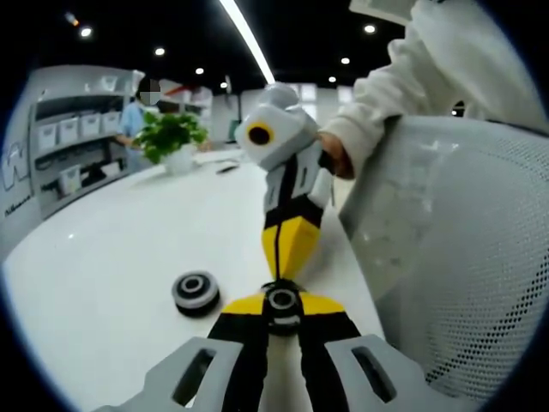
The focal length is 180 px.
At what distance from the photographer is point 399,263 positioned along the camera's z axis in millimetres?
164

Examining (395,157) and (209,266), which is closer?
(209,266)

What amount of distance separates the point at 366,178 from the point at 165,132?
751mm

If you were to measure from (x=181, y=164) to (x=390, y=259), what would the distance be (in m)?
0.831

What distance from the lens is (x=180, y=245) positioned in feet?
0.720

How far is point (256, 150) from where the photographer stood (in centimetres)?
18.7

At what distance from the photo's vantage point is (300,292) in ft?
0.402

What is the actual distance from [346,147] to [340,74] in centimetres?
515.1

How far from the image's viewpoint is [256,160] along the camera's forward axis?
0.199 metres

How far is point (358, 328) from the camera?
4.31 inches

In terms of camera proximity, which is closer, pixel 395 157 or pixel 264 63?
pixel 395 157

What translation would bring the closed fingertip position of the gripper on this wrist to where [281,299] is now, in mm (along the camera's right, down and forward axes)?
(-1, 8, 12)

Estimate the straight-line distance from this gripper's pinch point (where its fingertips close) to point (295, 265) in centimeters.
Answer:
2.7

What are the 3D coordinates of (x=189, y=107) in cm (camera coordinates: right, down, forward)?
(-190.9, -222.5, 311.1)

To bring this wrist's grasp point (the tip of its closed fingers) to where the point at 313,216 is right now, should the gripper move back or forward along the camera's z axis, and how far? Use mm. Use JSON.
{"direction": "forward", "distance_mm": 28}

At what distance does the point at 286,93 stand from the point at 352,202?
206mm

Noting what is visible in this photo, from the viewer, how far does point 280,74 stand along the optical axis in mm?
3907

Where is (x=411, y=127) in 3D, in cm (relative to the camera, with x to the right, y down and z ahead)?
(19.1, -12.1, 19.1)

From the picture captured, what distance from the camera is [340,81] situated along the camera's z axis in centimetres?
397.6

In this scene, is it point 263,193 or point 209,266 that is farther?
point 263,193

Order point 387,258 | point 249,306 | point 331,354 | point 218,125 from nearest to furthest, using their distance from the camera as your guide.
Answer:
point 331,354 → point 249,306 → point 387,258 → point 218,125

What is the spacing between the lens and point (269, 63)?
3357 mm

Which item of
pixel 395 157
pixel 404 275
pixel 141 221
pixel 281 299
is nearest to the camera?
pixel 281 299

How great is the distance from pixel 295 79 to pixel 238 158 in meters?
4.708

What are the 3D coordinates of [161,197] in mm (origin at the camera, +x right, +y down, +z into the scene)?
(-312, -37, 416)

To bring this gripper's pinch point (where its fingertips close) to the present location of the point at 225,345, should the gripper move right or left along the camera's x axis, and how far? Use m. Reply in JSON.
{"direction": "left", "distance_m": 0.023}

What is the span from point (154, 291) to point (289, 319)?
0.135m
